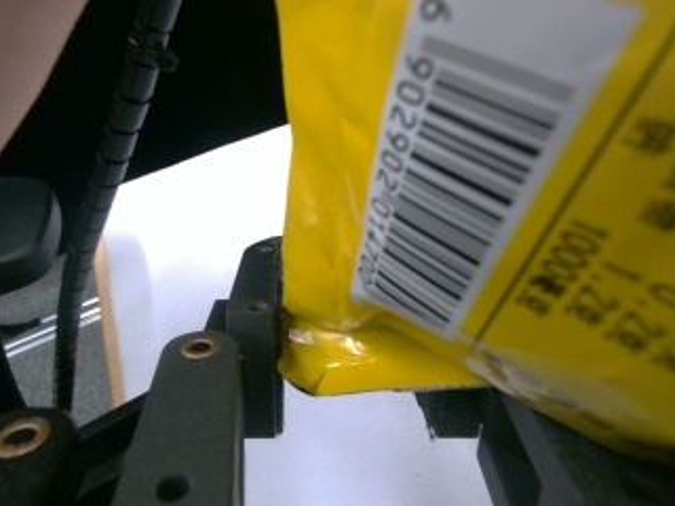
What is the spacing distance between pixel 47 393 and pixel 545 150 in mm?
1157

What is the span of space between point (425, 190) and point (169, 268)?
0.245 metres

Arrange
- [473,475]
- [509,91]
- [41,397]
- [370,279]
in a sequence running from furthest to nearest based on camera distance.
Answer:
[41,397] → [473,475] → [370,279] → [509,91]

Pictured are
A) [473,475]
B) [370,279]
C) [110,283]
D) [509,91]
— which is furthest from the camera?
[110,283]

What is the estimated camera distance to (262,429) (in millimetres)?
85

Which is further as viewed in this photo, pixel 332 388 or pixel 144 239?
pixel 144 239

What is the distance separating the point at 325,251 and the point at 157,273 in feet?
0.737

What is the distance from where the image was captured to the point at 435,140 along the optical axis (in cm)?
5.2

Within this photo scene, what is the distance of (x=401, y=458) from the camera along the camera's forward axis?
0.182 metres

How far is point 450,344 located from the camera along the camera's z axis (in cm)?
6.7

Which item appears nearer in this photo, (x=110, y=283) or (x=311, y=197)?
(x=311, y=197)

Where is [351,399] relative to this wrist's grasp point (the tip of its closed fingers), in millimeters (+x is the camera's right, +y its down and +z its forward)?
(5, 56, 90)

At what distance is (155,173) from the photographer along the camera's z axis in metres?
0.343

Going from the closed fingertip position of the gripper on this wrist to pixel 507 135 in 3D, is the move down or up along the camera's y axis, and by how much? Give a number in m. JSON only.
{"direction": "up", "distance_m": 0.020}

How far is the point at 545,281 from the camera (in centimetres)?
5.2

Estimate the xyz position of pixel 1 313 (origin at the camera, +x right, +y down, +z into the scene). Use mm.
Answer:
(-865, 155, 1109)

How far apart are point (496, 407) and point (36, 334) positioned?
1.244 metres

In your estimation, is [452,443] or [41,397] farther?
[41,397]

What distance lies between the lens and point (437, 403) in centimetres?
8.4

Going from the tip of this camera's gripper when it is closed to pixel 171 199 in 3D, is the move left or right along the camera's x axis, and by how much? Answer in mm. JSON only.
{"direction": "left", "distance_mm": 119}

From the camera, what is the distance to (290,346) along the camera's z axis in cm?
8.5

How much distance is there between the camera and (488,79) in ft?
0.149

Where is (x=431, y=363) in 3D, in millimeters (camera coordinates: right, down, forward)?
(15, 18, 74)

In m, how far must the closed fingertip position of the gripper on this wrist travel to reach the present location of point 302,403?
0.110

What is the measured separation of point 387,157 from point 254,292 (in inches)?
1.67

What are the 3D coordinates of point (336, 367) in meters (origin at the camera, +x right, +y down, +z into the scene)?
(0.000, 0.020, 0.079)

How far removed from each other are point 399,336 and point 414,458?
0.415 feet
